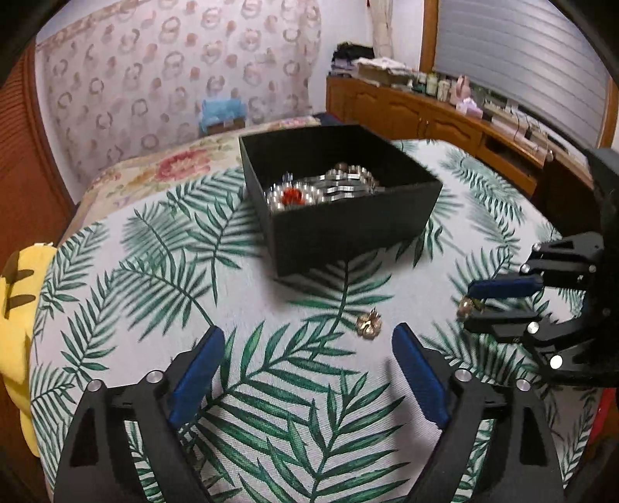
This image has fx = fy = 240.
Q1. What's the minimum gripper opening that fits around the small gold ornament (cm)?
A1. 1.7 cm

